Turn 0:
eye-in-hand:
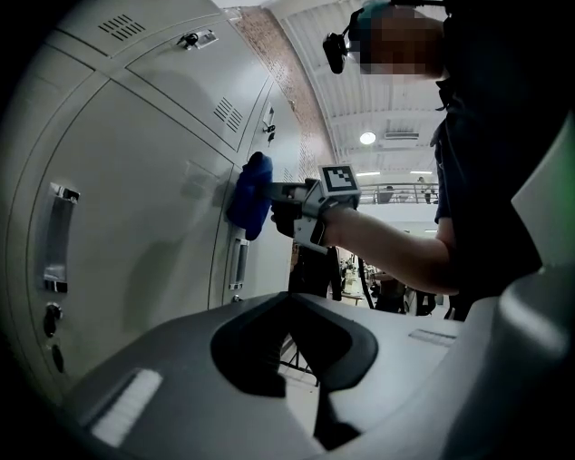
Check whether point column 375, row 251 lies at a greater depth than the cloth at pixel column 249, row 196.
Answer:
No
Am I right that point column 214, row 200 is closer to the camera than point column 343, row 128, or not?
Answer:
Yes
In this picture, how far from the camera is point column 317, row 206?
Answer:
Approx. 21cm
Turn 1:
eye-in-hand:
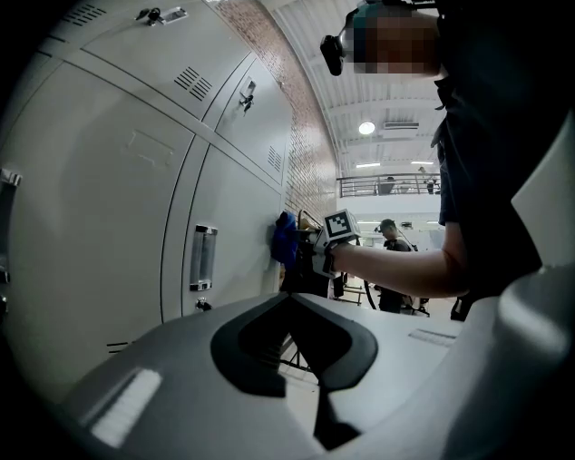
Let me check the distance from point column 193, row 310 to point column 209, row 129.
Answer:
Approx. 31cm
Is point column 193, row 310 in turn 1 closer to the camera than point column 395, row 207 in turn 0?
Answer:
Yes
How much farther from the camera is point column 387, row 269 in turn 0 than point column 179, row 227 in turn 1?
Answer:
3cm
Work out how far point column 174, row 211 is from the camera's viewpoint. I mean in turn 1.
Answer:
Approx. 16cm
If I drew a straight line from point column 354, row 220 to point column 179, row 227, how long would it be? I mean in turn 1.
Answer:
Approx. 35cm
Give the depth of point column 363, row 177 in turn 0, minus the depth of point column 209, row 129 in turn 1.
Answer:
502cm
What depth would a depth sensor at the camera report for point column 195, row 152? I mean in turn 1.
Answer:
Approx. 18cm
